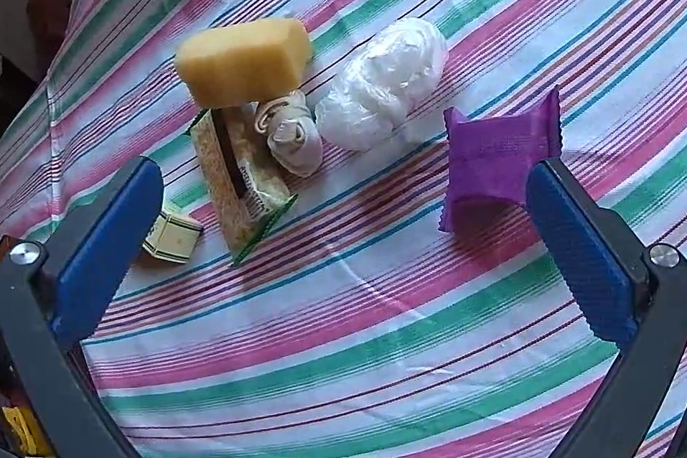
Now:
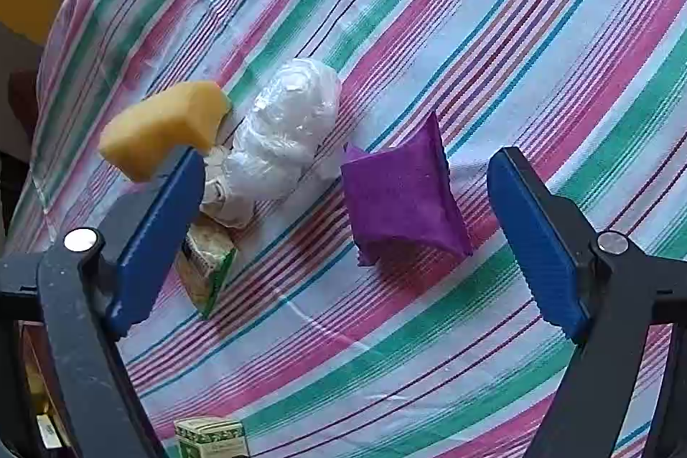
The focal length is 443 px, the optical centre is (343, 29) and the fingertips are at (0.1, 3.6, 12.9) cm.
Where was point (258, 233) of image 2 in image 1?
[321, 185]
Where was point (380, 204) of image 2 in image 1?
[493, 164]
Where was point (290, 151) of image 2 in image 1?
[390, 105]
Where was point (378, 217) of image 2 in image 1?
[489, 177]
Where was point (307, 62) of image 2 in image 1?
[425, 23]
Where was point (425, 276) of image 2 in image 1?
[501, 249]
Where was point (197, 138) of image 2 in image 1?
[285, 73]
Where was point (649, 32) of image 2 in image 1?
out of view
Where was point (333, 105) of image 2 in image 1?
[438, 70]
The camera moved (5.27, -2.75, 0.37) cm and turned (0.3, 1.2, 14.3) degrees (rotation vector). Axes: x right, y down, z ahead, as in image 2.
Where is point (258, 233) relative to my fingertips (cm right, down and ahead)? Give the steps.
In image 1: (321, 185)
Lens distortion: too large to triangulate
Depth by eye ≈ 22.9 cm
Right of the camera ≈ -4.8 cm
Down from the camera ≈ 11.6 cm
Offset = (right, down, depth) - fingertips = (-4.8, 11.6, 22.9) - (0.1, 3.6, 12.9) = (-4.9, 8.0, 10.0) cm
Is that point where the fingertips would close? no
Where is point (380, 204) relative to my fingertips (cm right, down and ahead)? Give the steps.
In image 1: (493, 164)
Lens distortion: too large to triangulate
Depth by eye ≈ 16.1 cm
Right of the camera ≈ 1.4 cm
Down from the camera ≈ 6.7 cm
Offset = (right, down, depth) - fingertips = (1.4, 6.7, 16.1) - (0.1, 3.6, 12.9) = (1.3, 3.1, 3.2) cm
Is that point where the fingertips would close? no
